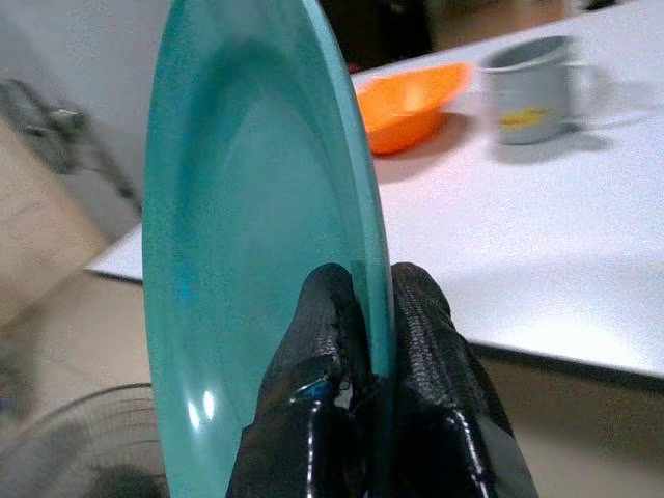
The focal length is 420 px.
**Quick one: the point at (x=370, y=369) nearer the lens than the point at (x=218, y=467)? Write 1 for yes and 0 for no.**
1

**the point at (x=507, y=135) further from lens than the point at (x=272, y=138)
Write 1 for yes and 0 for no.**
1

**which one closer to camera, the point at (x=524, y=360) or the point at (x=400, y=483)? Reply in plain English.**
The point at (x=400, y=483) is nearer the lens.

**Range to the point at (x=638, y=366)? Reply in plain English.**
Depth: 0.218 meters.

**Measure the straight-line distance from the point at (x=507, y=135) to the point at (x=272, y=138). Reply in plain English.**
I'd say 0.360 meters.

**What is the direct line distance between the point at (x=218, y=467) and the point at (x=638, y=366)? Reply in plain English.**
They're about 0.213 meters apart.

